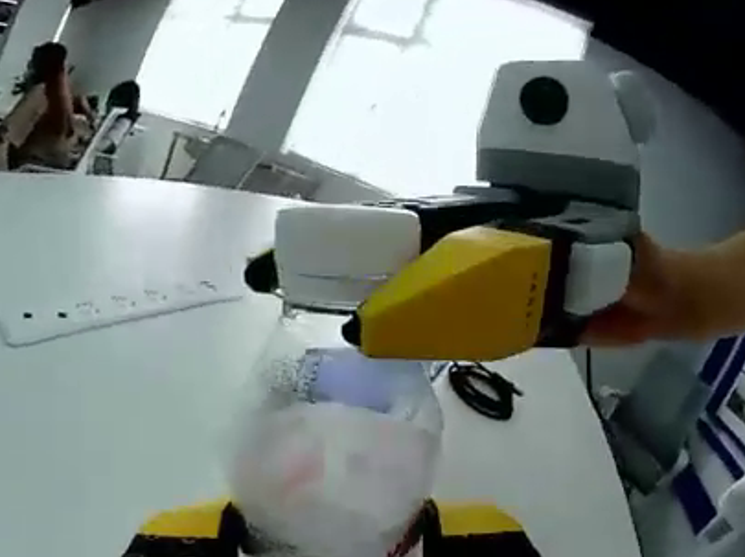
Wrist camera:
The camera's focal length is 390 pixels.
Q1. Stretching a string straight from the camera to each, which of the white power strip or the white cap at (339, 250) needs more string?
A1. The white power strip.

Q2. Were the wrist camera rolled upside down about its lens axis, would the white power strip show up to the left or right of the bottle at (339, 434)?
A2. Right.

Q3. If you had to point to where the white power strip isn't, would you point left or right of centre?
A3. Right.

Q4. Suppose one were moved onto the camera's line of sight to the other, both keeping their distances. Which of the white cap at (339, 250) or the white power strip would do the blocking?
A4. The white cap.

